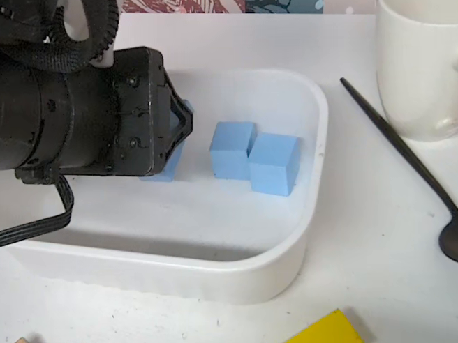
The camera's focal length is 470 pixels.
Q: width check, the blue cube located at <274, 159> vs 6 cm: is it wider
Return a boolean.
A: false
